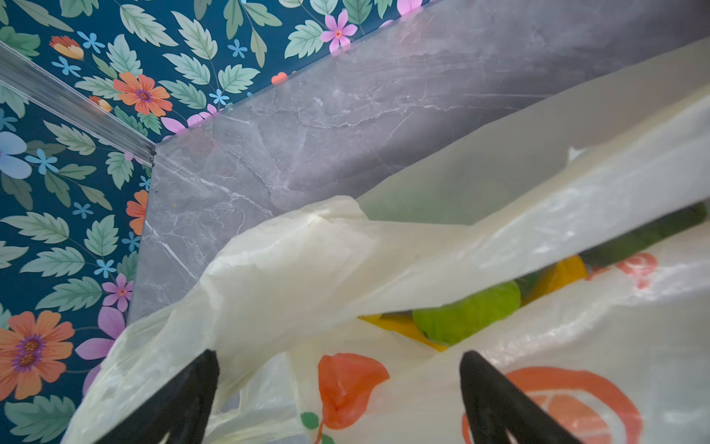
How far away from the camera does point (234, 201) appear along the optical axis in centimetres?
39.5

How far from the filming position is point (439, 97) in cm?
32.3

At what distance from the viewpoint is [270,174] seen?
386 mm

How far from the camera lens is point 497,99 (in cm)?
29.3

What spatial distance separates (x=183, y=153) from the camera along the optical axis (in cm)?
48.5

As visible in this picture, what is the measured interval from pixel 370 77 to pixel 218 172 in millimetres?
290

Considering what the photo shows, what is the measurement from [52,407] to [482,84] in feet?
2.34

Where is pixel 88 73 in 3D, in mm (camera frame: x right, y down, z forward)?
(-429, -242, 422)

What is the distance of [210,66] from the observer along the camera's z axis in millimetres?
441

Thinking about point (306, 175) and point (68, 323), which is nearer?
point (306, 175)

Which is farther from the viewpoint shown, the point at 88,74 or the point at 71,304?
the point at 88,74

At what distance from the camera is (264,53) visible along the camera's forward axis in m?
0.44

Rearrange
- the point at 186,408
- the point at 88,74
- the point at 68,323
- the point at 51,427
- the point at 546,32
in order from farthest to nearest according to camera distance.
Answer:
the point at 88,74
the point at 68,323
the point at 51,427
the point at 546,32
the point at 186,408

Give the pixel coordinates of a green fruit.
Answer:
(467, 313)

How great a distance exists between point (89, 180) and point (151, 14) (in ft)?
1.00

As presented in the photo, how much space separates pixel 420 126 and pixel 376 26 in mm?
232

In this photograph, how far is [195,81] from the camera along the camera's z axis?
0.46m

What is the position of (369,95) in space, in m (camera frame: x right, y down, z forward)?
(0.043, -0.178, 0.366)
